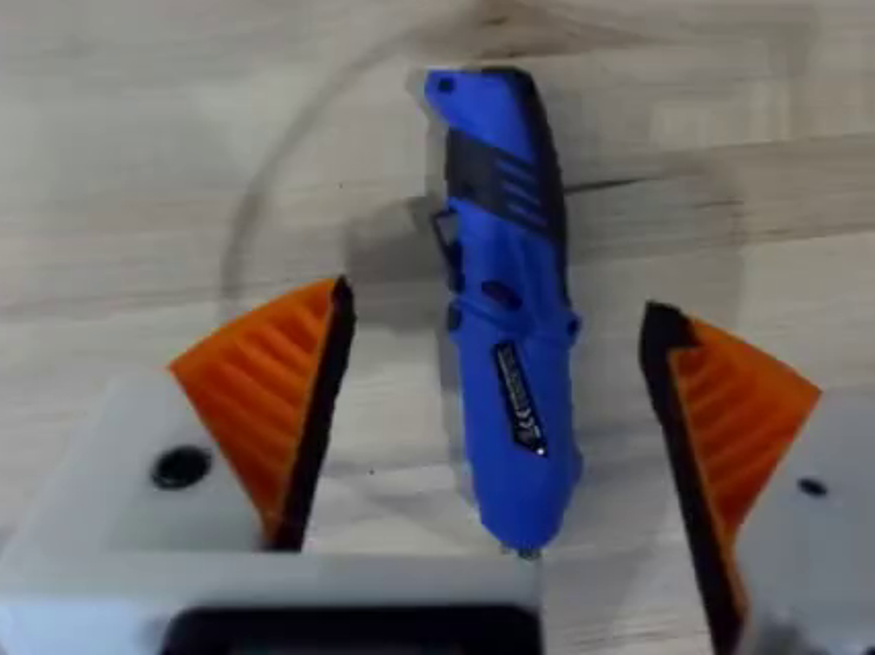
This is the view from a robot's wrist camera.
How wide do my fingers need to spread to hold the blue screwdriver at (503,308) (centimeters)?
4.9 cm
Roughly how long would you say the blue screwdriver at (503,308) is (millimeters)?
I'd say 201 mm.
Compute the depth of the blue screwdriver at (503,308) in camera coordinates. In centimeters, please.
That's 29.4 cm.
